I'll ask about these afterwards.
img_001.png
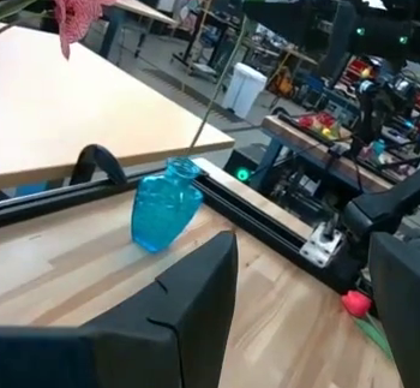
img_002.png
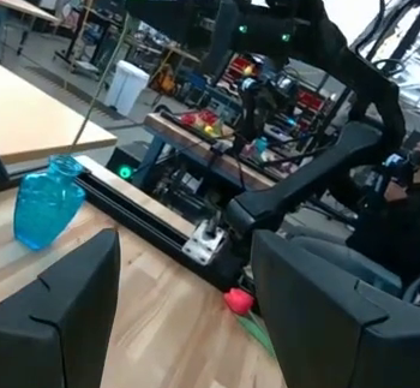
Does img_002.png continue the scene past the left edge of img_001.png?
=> No.
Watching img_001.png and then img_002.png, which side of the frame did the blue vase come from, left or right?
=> Right.
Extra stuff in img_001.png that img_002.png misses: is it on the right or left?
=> Left.
